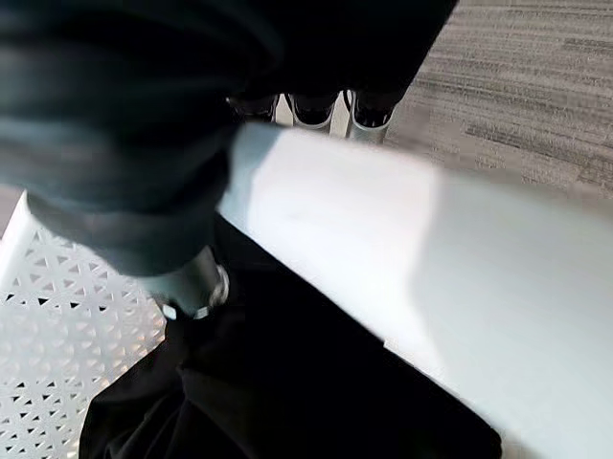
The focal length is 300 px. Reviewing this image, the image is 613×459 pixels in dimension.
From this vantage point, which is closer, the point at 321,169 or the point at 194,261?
the point at 321,169

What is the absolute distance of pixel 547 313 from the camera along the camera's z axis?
0.055 m

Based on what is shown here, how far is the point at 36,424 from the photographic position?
21.9cm

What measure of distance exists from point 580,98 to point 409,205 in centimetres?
72.9

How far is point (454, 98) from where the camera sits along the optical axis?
0.672m

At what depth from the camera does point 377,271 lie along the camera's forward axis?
2.70 inches

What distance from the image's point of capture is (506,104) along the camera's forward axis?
0.609 m

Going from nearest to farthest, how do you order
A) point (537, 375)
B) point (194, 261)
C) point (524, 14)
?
point (537, 375) → point (194, 261) → point (524, 14)

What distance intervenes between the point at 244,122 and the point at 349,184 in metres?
0.033

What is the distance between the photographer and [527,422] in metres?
0.059

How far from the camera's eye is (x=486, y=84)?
63.3 cm

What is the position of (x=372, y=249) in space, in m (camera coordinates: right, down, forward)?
(0.019, 0.001, 0.069)

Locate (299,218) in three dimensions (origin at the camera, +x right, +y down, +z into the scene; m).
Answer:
(0.002, -0.006, 0.074)

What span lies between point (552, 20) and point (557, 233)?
80.9 centimetres

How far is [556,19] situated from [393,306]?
82.2 centimetres

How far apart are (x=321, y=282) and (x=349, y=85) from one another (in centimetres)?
5.4

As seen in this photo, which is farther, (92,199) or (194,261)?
(194,261)

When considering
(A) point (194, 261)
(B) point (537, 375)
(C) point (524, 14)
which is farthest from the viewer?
(C) point (524, 14)

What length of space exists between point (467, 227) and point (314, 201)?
0.033 meters

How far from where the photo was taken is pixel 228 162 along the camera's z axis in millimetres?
80

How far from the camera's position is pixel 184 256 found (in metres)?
0.081

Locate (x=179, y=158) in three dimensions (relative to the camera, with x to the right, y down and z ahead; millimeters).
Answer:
(-23, -18, 62)
